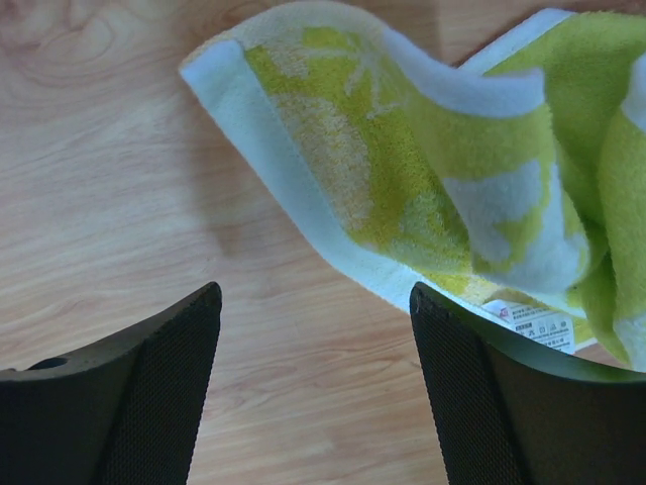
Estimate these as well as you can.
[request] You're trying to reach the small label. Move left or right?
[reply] Right.
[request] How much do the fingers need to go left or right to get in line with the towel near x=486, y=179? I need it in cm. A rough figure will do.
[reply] Right by 4 centimetres.
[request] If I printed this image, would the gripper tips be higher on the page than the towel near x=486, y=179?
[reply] No.
